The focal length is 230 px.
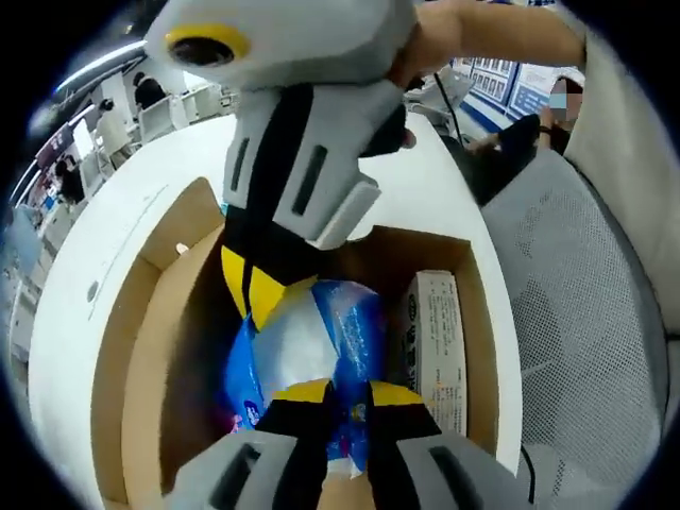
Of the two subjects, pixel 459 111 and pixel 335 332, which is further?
pixel 459 111

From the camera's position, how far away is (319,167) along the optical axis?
7.2cm

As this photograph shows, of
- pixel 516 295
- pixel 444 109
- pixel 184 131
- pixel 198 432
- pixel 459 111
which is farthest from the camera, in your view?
pixel 459 111

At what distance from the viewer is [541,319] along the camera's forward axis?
0.186 metres

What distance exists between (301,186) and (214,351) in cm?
10.5

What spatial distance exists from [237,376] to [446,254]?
0.144m

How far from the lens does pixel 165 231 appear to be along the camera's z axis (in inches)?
5.45

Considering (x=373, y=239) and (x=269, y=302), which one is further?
(x=373, y=239)

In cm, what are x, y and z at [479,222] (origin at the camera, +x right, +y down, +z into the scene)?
(17.6, -7.5, 26.4)

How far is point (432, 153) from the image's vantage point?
365mm

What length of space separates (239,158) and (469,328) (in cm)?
15.0

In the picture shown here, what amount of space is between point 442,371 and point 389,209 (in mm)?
205

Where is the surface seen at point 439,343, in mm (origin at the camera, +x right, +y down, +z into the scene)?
(49, 36, 113)

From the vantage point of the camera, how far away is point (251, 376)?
104mm

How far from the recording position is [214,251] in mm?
112

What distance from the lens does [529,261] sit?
0.211 metres

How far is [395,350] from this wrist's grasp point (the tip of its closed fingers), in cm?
4.5

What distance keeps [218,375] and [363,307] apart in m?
0.100

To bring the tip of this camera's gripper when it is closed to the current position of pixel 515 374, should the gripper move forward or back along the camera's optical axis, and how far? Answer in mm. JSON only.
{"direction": "forward", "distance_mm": 34}

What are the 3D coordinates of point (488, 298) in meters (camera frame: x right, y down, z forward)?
(0.143, 0.021, 0.202)

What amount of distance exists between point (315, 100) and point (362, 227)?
0.597 ft

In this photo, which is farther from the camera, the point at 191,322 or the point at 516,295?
the point at 516,295

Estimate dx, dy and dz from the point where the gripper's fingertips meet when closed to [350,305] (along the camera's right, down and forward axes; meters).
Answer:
(0.002, -0.034, 0.004)

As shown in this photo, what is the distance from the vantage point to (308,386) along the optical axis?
96 millimetres

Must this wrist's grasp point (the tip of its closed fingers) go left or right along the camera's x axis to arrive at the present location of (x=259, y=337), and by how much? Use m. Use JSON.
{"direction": "left", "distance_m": 0.049}

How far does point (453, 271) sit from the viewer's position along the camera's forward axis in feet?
0.455

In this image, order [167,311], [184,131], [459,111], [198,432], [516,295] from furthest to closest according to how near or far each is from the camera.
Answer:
[459,111], [184,131], [516,295], [167,311], [198,432]
